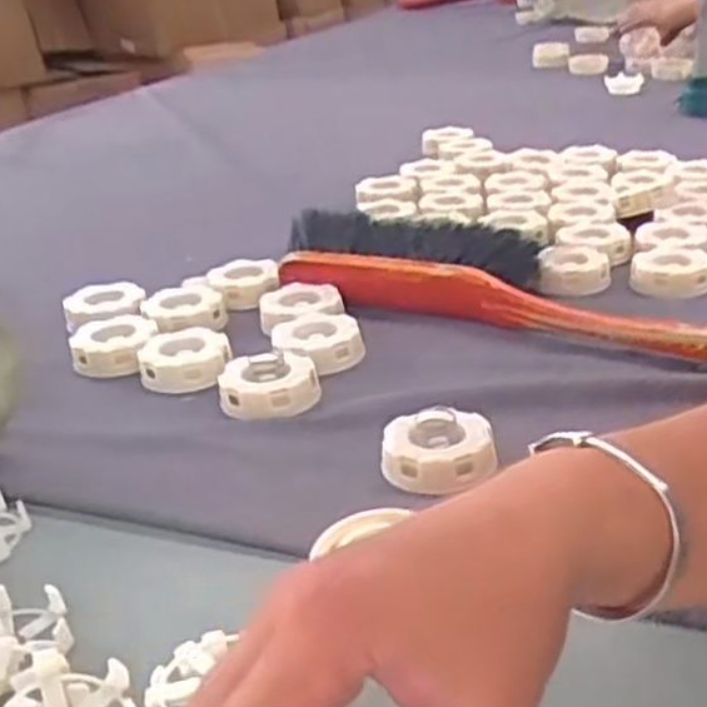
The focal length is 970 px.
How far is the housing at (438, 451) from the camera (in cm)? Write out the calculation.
Endpoints: (380, 451), (496, 451)
True size: about 6.6 cm
Size in pixels = 496 - 380 = 116 px
Distance = focal length * true size / size in pixels = 970 * 6.6 / 116 = 55.2 cm
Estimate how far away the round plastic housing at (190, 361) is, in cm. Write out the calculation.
Endpoints: (137, 355), (231, 355)
True size: about 6.4 cm
Size in pixels = 231 - 137 = 94 px
Distance = focal length * true size / size in pixels = 970 * 6.4 / 94 = 66.0 cm
